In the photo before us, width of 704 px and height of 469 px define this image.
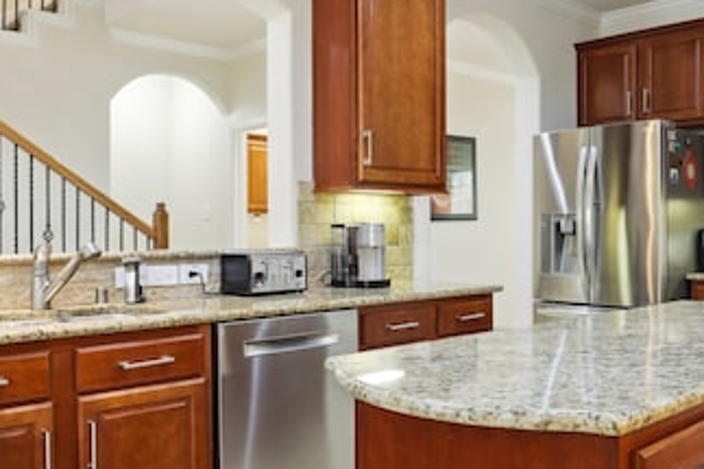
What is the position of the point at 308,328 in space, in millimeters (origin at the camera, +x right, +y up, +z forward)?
(-153, -353, 2818)

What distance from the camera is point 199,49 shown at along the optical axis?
20.9ft

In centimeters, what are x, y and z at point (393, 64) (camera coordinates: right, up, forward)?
(20, 80, 342)

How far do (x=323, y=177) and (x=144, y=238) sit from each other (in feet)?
10.4

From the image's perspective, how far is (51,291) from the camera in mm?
2716

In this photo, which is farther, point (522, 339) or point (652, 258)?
point (652, 258)

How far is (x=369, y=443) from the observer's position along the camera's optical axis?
55.2 inches

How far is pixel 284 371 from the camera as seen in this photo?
9.09ft

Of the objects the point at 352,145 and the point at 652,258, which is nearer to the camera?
the point at 352,145

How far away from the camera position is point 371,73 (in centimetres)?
334

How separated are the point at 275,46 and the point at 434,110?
0.81 metres

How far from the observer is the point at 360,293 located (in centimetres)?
319

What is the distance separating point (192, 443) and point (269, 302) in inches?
23.0

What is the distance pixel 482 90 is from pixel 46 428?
17.8 ft

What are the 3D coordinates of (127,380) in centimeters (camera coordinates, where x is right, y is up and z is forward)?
(-69, -46, 243)

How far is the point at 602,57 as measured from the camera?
4.78 m

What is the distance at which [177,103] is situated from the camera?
7660 mm

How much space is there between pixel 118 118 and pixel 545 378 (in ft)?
22.4

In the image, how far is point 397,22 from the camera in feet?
11.3

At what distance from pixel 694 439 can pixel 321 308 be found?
1.78 meters

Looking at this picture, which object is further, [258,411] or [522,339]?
[258,411]

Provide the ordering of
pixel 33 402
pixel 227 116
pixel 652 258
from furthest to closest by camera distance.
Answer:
pixel 227 116, pixel 652 258, pixel 33 402

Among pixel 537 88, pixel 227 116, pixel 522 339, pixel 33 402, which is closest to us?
pixel 522 339
